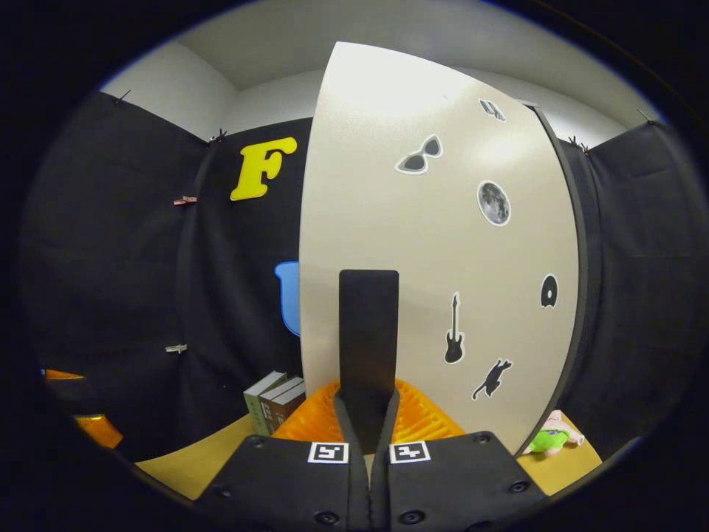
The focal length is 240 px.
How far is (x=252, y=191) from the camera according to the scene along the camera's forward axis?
32.05 inches

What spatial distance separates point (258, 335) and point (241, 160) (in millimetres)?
806

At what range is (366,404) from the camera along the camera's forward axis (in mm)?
107

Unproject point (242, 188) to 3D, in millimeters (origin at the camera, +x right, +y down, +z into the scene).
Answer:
(-446, -348, 824)

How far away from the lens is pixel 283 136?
0.807 meters

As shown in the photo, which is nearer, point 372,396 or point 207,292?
point 372,396

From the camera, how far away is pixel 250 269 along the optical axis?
0.807m

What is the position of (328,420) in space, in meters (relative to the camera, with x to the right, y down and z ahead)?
(-0.013, 0.080, 0.087)

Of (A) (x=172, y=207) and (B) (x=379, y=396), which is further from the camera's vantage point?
(A) (x=172, y=207)

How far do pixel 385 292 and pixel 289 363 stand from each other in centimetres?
80.9

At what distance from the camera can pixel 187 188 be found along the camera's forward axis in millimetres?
835

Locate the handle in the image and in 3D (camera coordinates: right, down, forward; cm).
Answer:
(368, 340), at (0.7, 4.2, 11.2)

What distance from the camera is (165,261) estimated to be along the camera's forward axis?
29.24 inches

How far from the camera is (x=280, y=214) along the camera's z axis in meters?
0.787

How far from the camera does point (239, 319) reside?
80.8 centimetres

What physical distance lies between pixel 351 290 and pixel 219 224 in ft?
3.055

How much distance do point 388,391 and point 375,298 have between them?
0.192ft

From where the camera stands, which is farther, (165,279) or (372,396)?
(165,279)

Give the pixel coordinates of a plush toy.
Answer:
(553, 436)
